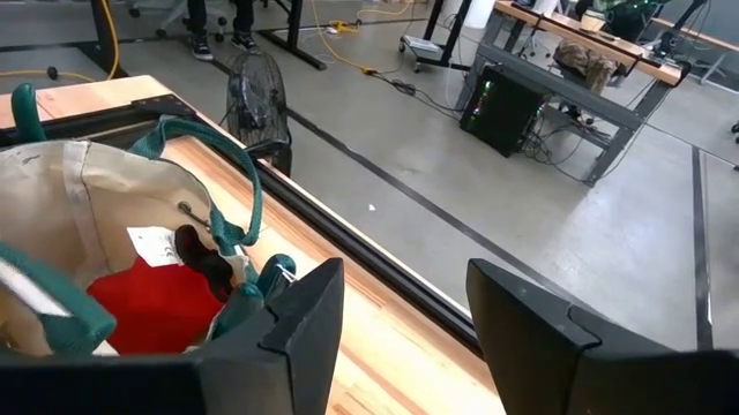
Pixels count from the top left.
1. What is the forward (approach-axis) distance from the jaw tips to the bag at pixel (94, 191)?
166 millimeters
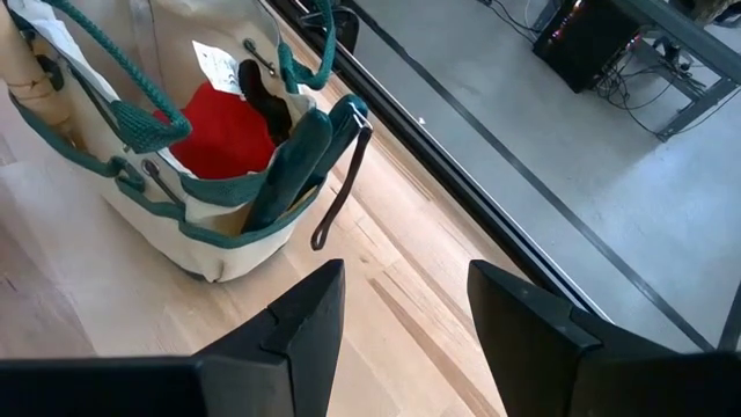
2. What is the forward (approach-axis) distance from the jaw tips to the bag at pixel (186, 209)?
80 millimeters
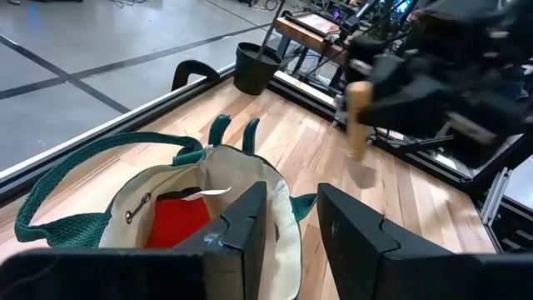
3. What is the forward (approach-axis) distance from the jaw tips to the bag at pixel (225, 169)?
163 millimeters
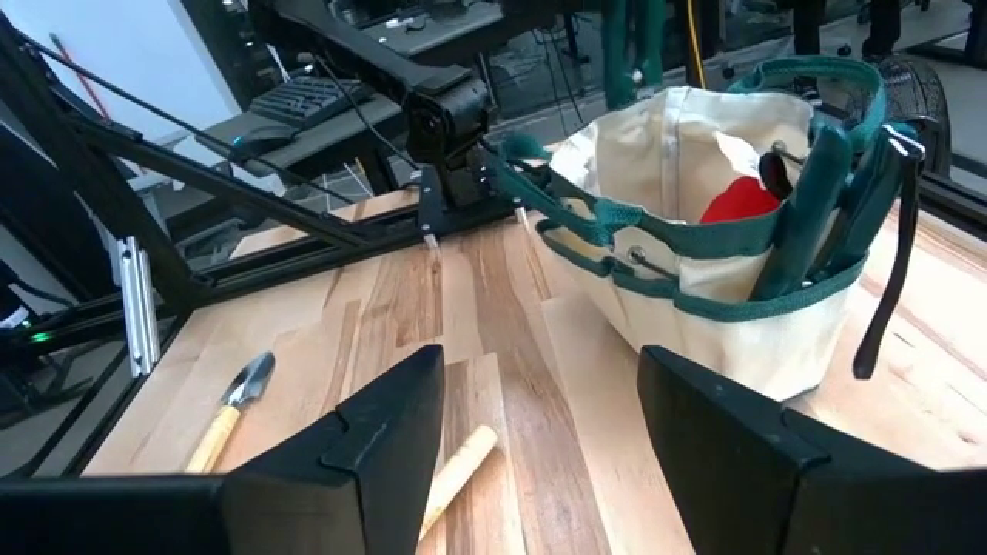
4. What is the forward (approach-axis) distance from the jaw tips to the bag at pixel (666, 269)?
139 millimeters
